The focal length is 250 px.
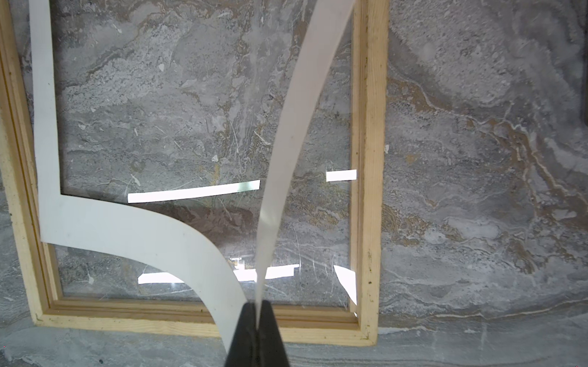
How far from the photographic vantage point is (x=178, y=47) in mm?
189

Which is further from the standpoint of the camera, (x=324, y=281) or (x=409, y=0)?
(x=324, y=281)

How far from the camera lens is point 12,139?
18.7cm

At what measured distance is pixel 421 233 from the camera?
0.226 metres

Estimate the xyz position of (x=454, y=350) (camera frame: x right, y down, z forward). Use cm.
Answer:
(13.8, 13.8, 24.7)

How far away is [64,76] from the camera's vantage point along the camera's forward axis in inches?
7.41

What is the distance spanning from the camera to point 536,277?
236mm

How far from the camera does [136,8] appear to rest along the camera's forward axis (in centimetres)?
18.2

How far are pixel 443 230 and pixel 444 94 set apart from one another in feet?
0.337

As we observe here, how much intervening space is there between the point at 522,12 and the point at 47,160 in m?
0.407

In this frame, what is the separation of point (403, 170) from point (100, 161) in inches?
10.59

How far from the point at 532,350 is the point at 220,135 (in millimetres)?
317

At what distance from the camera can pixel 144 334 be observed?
238 millimetres

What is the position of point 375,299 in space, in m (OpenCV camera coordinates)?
(0.066, 0.093, 0.224)

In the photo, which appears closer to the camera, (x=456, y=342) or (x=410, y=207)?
(x=410, y=207)

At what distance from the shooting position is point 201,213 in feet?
0.708

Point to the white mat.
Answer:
(112, 222)
